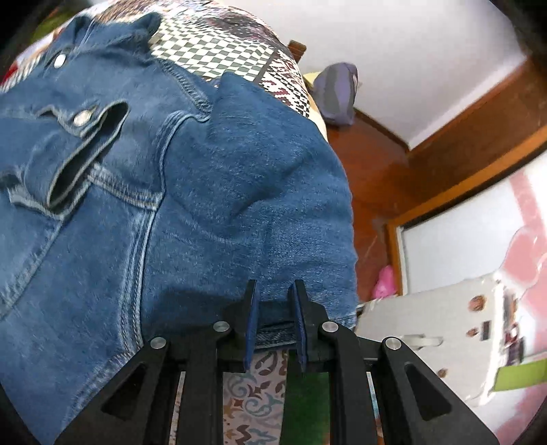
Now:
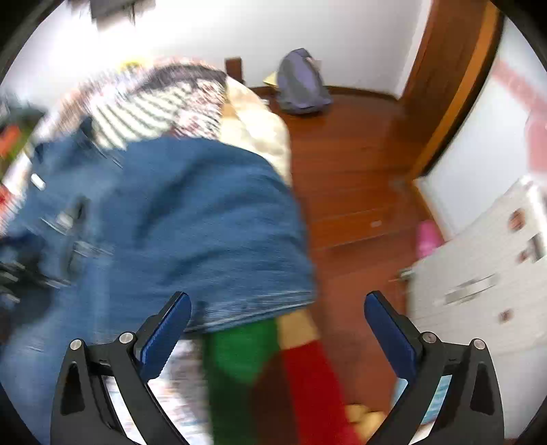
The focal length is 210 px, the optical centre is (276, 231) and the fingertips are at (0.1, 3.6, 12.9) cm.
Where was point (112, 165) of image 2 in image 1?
[174, 83]
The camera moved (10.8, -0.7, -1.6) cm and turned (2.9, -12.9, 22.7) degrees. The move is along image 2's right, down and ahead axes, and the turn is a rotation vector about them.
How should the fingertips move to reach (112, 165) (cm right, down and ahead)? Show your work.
In image 1: (174, 83)
Lens distortion: too large to triangulate
Depth by eye ≈ 20.4 cm
Right of the camera ≈ -21.5 cm
Down from the camera ≈ -8.7 cm
From the fingertips = (right, down, depth) - fingertips = (-21.5, -8.7, 20.4) - (0.1, 3.6, 12.9) = (-21.6, -12.3, 7.5) cm
If I closed now, would that point be between the fingertips? no
